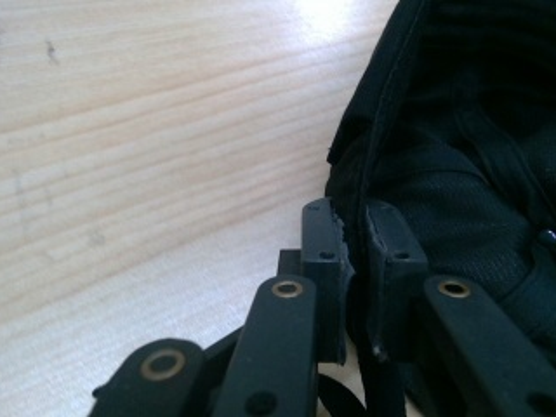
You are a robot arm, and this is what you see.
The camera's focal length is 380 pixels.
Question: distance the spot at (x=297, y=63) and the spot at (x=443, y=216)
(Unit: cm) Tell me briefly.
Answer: roughly 10.3 cm

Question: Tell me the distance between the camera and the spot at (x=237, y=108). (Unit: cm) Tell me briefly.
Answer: Maybe 16.8 cm.

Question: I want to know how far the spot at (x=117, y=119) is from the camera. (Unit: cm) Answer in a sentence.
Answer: The spot at (x=117, y=119) sits about 16.0 cm away.

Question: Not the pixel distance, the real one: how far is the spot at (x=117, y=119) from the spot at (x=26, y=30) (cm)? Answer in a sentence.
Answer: They're about 6.9 cm apart.

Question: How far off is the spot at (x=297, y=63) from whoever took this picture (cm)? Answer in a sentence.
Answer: That's 18.4 cm.

